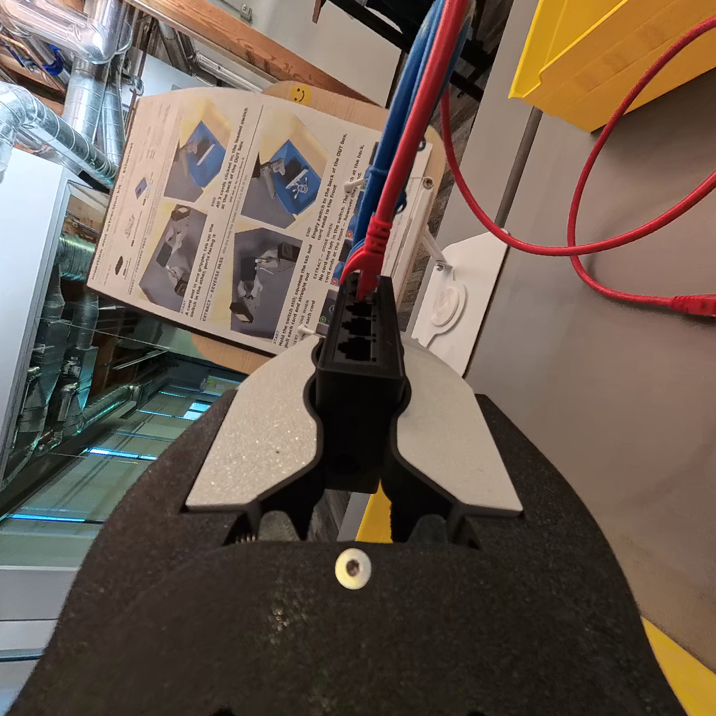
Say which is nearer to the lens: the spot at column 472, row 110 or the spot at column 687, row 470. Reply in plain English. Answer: The spot at column 687, row 470, I think.
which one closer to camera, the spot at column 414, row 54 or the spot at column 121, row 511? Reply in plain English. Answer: The nearer one is the spot at column 121, row 511.
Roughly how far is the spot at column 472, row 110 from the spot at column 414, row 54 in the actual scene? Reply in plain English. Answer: They're about 103.1 inches apart.
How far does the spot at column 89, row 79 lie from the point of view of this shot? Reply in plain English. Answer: Estimated at 95.1 inches.
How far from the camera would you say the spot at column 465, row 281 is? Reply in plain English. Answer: 17.6 inches or so.
